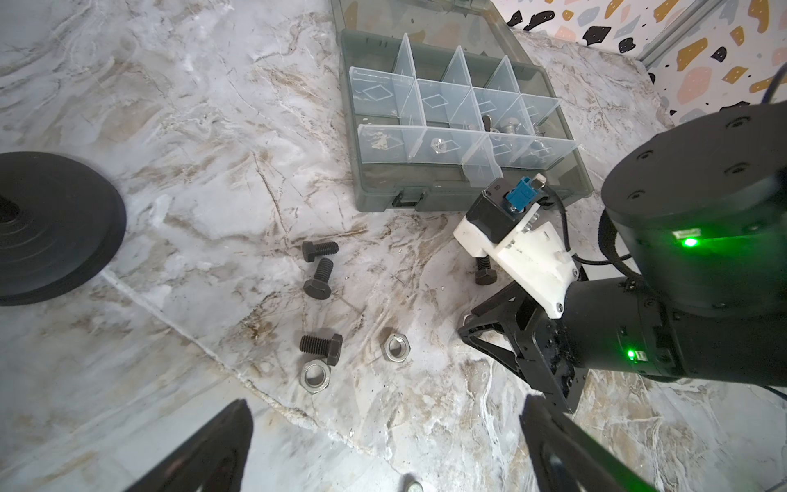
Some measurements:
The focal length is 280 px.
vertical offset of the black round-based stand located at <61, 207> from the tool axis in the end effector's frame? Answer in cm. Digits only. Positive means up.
2.4

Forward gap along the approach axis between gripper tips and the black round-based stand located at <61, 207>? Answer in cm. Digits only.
14.1

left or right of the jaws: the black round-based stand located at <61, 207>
left

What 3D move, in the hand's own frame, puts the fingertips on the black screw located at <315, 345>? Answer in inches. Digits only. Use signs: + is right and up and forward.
(-2.4, -3.1, 4.4)

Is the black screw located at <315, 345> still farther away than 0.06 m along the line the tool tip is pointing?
yes

